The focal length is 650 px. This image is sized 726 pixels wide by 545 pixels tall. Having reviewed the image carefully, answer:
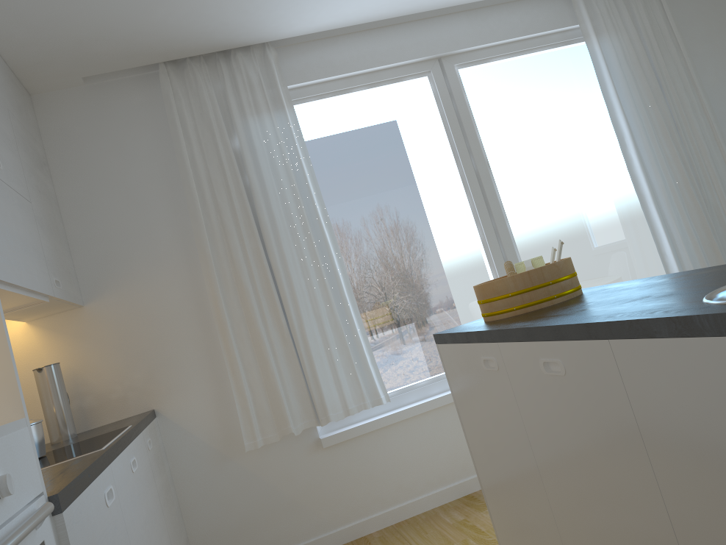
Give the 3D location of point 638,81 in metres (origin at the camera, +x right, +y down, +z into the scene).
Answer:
(1.75, -1.22, 4.09)

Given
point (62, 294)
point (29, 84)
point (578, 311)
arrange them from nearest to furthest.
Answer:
1. point (578, 311)
2. point (62, 294)
3. point (29, 84)

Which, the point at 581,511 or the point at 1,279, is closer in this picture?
the point at 581,511

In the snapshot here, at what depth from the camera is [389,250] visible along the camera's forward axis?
149 inches

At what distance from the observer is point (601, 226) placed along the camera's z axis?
161 inches

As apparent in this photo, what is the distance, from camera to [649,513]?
1.50 m

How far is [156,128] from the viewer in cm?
349

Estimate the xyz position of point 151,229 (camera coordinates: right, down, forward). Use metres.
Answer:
(-1.12, -0.23, 3.43)

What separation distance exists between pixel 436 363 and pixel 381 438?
536 mm

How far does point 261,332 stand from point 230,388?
337 millimetres

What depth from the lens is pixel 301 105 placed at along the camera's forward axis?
12.4 feet

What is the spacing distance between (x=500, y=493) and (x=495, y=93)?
2560mm

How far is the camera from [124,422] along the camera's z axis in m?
3.01

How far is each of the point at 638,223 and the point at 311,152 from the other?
213cm

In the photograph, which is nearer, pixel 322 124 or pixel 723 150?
pixel 322 124

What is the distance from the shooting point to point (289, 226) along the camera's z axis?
3.51 meters

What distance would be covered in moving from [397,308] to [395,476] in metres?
0.90

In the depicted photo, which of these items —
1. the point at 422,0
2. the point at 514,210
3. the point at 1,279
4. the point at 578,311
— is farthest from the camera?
the point at 514,210

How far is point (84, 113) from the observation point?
11.2 feet

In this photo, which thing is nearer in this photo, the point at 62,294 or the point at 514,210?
the point at 62,294

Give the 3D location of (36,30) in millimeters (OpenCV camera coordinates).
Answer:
(-1433, -1059, 2788)

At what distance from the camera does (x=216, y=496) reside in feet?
11.0

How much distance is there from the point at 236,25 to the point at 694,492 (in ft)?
9.54
